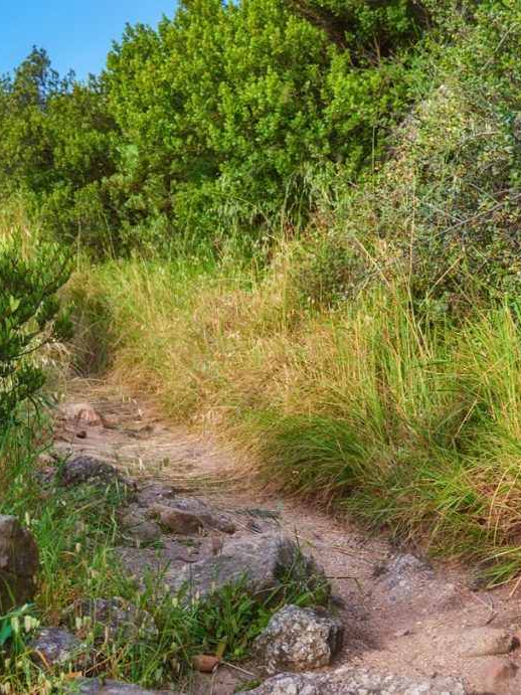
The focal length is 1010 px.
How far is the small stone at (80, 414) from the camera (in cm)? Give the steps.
Opposite edges: (58, 413), (104, 417)
Physical span ≈ 35.4 cm
Span in the image = √((104 − 58)² + (417 − 413)²) = 46 px
Distance = focal length × physical span / span in the image = 1010 × 35.4 / 46 = 777.3 cm
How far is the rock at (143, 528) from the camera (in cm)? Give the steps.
Opposite edges: (119, 528), (161, 528)
Physical span ≈ 21.1 cm
Span in the image = 161 − 119 = 42 px
Distance = focal length × physical span / span in the image = 1010 × 21.1 / 42 = 507.4 cm
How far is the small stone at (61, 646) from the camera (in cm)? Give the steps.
Opposite edges: (28, 645), (87, 645)
Physical span ≈ 20.5 cm
Span in the image = 87 − 28 = 59 px
Distance = focal length × physical span / span in the image = 1010 × 20.5 / 59 = 350.9 cm
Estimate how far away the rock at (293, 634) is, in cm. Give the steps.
Opposite edges: (253, 643), (342, 643)
Physical span ≈ 35.1 cm
Span in the image = 342 − 253 = 89 px
Distance = focal length × physical span / span in the image = 1010 × 35.1 / 89 = 398.3 cm
